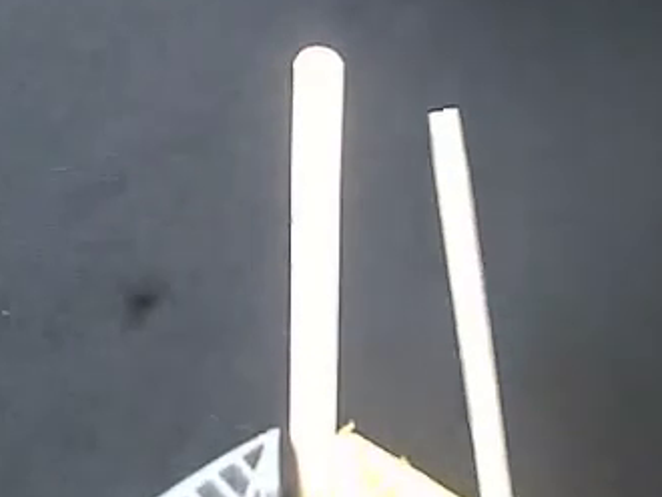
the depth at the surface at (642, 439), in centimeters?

Approximately 28.8 cm.

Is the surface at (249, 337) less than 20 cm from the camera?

No.

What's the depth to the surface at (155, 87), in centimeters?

Approximately 29.3 cm.

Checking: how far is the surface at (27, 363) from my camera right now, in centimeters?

Approximately 26.9 cm.

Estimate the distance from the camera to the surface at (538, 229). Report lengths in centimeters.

Approximately 29.9 cm.

